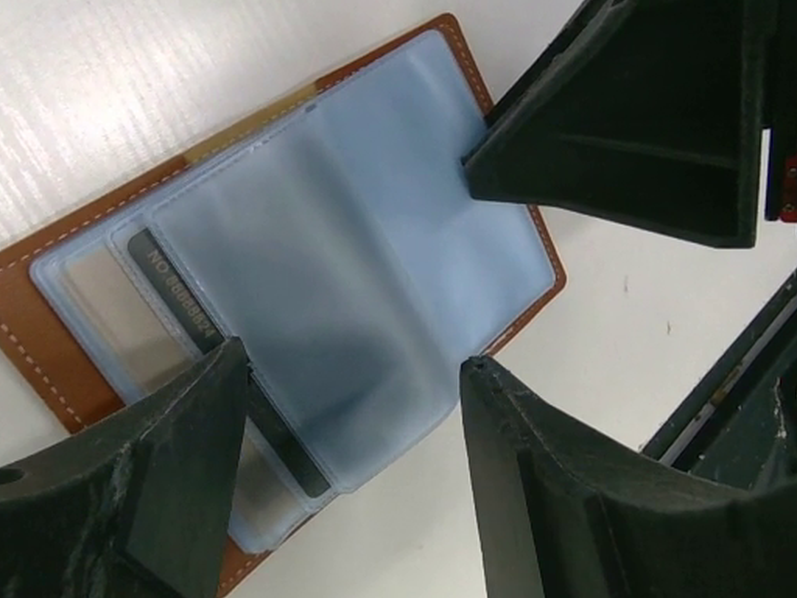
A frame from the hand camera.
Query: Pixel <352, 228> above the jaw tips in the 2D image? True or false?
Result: True
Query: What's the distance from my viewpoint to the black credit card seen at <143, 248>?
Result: Roughly 0.142 meters
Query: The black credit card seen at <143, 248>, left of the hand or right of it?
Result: Left
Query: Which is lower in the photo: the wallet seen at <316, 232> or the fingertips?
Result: The fingertips
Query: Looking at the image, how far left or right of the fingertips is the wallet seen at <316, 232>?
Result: Left 0.012 meters
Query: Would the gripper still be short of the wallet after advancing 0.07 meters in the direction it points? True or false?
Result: False
